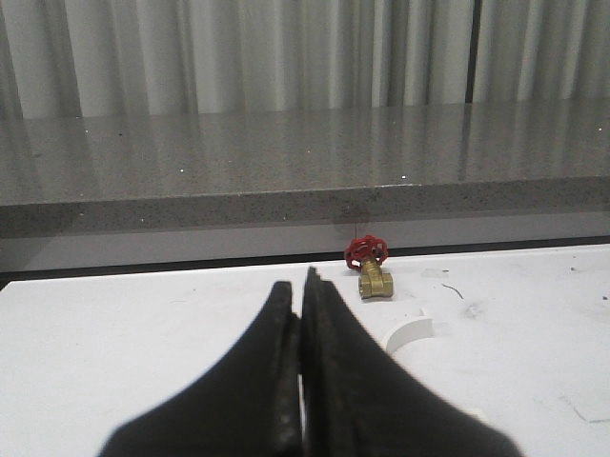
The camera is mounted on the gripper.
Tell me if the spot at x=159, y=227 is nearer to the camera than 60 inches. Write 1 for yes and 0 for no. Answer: 1
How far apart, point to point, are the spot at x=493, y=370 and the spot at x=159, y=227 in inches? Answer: It comes to 15.3 inches.
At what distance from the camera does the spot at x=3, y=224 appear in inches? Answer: It's roughly 21.4 inches from the lens.
